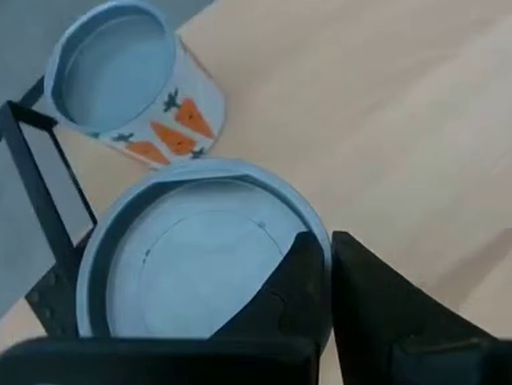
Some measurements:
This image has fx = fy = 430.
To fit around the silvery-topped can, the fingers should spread 5.7 cm.
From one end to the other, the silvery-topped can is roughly 8.2 cm.
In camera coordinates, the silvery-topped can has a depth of 19.3 cm.
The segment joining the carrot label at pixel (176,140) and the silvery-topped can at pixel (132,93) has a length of 2.8 cm.
